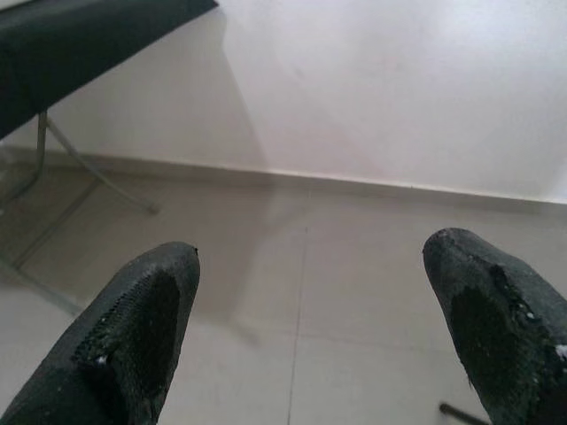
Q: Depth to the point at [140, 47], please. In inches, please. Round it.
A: Its depth is about 30 in.
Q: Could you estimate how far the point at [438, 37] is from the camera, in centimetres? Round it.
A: I'd estimate 102 cm.
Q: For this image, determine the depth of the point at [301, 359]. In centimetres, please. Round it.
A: About 89 cm.
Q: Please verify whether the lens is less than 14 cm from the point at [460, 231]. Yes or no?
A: Yes
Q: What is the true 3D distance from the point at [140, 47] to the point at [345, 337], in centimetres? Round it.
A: It comes to 84 cm.
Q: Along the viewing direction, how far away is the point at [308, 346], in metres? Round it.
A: I'd estimate 0.91 m.
